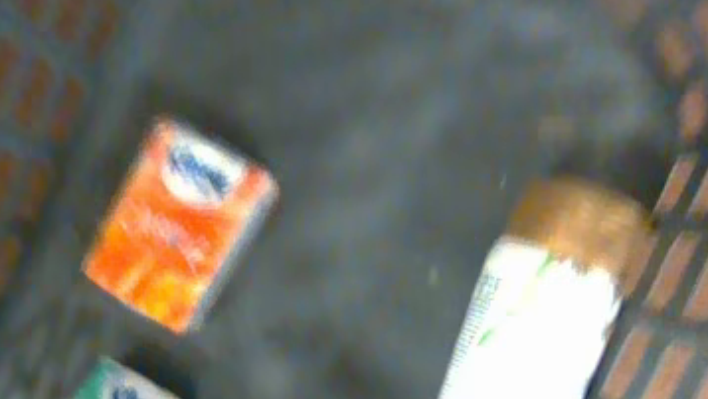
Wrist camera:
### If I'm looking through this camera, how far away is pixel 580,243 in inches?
9.3

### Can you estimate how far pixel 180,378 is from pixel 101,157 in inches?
4.1

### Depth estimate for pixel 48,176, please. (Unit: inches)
10.3

